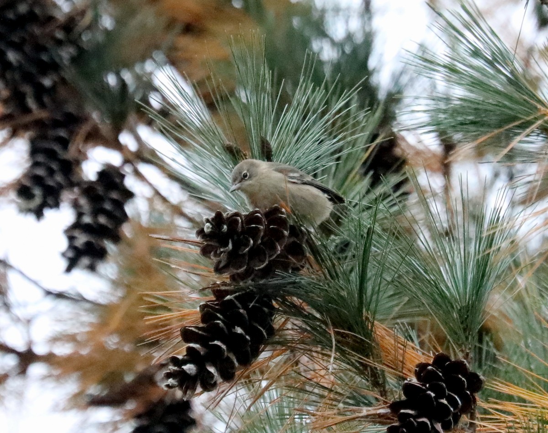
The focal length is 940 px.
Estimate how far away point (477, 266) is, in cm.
75.1
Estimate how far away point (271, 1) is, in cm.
115.0
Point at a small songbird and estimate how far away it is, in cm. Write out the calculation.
Position in the image: (284, 189)
Edge pixels: (232, 171), (343, 202)
Apparent size = sqrt((343 - 232)^2 + (202 - 171)^2) = 115 px
Physical size: about 11.2 cm
Distance = focal length * physical size / apparent size = 940 * 11.2 / 115 = 91.5 cm
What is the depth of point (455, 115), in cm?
79.8
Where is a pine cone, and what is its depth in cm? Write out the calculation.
Position in the image: (222, 340)
Edge pixels: (176, 387), (266, 296)
Apparent size = sqrt((266 - 176)^2 + (387 - 296)^2) = 128 px
Physical size: about 10.0 cm
Distance = focal length * physical size / apparent size = 940 * 10.0 / 128 = 73.4 cm
